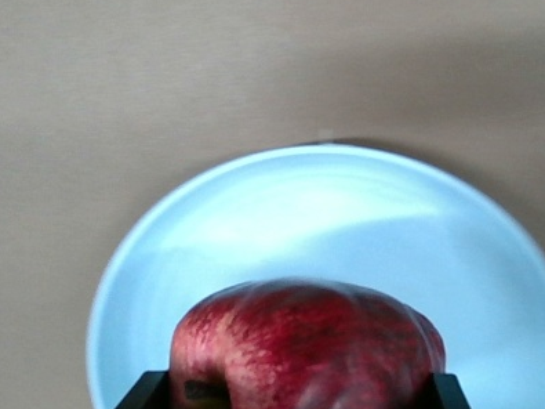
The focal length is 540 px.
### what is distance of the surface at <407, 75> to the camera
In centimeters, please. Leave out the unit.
20.4

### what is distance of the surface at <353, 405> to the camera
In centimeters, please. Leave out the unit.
12.2

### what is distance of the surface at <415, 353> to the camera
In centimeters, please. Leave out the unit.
13.8

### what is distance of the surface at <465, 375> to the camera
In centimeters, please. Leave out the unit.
21.9

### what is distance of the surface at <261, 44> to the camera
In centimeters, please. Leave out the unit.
21.1

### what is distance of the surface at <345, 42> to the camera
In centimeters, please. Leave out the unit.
20.5

